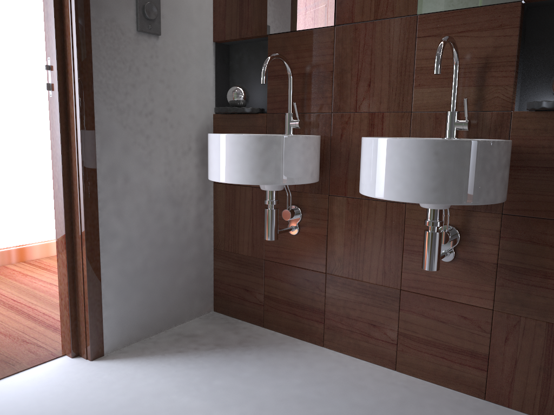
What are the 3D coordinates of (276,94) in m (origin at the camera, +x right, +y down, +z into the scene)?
(0.00, -0.46, 1.98)

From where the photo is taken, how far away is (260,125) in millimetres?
2047

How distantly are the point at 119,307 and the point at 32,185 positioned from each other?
66.1 inches

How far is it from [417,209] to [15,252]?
8.58ft

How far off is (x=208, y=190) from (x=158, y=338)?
0.69 m

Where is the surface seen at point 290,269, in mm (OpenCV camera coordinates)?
(59, 265, 2037)

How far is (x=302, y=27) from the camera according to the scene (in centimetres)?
186

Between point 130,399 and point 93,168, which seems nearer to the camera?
point 130,399

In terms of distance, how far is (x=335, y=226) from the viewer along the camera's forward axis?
1.88 m

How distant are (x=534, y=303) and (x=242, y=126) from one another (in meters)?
1.31

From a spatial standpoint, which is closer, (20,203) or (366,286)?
(366,286)

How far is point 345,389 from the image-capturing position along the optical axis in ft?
5.46

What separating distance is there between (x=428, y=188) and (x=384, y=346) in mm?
816

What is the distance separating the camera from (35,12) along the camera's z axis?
10.0 feet

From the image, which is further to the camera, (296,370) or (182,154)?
(182,154)

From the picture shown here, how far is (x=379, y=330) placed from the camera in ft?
5.96

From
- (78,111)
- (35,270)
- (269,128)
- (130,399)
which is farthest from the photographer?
(35,270)

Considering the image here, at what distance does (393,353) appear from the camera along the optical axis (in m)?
1.79

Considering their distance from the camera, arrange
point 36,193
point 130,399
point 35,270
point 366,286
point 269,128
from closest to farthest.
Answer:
point 130,399
point 366,286
point 269,128
point 35,270
point 36,193

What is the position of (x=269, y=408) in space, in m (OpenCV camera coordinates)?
(-0.02, 0.65, 1.54)

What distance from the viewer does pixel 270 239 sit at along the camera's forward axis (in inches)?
72.9

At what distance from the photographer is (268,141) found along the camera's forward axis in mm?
1578

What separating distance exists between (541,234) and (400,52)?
747 mm
